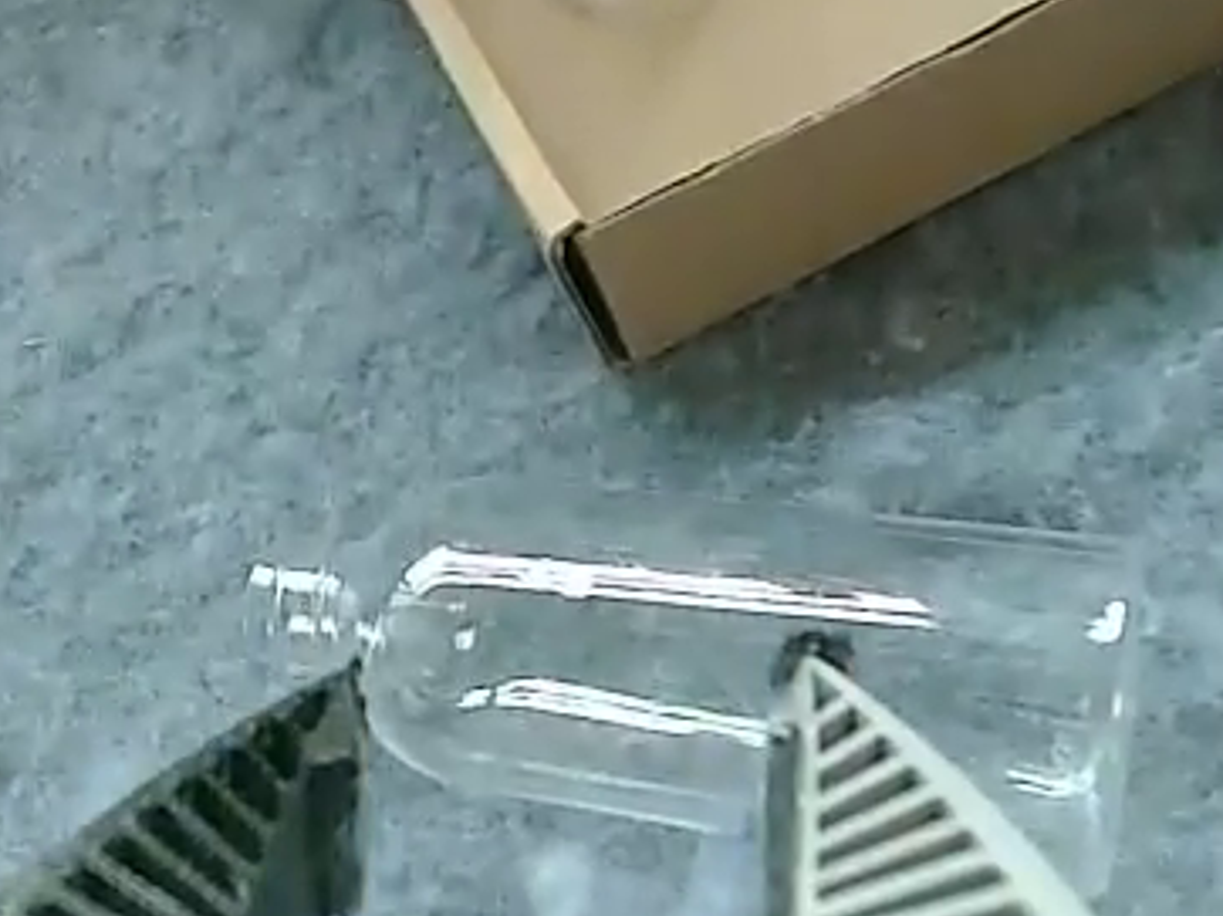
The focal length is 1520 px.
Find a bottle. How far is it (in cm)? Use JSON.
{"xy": [562, 647], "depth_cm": 21.9}
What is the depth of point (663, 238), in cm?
19.9
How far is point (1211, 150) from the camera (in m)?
0.213
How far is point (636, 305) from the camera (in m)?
0.213
